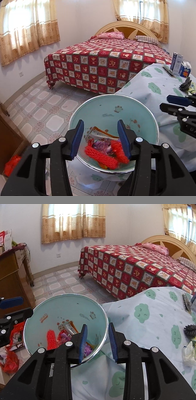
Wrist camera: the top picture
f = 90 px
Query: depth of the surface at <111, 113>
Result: It's roughly 33.0 cm from the lens.
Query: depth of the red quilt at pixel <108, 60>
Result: It's roughly 76.0 cm from the lens.
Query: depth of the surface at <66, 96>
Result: It's roughly 128.0 cm from the lens.
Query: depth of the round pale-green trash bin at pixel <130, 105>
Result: It's roughly 28.3 cm from the lens.
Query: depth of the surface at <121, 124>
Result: It's roughly 10.3 cm from the lens.
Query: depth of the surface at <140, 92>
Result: It's roughly 31.3 cm from the lens.
